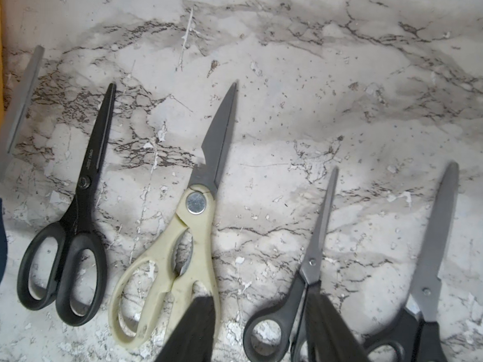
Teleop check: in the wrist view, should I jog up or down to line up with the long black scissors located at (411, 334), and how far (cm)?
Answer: down by 9
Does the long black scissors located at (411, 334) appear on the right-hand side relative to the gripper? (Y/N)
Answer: Y.
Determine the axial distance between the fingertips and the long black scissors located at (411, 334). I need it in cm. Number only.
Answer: 5
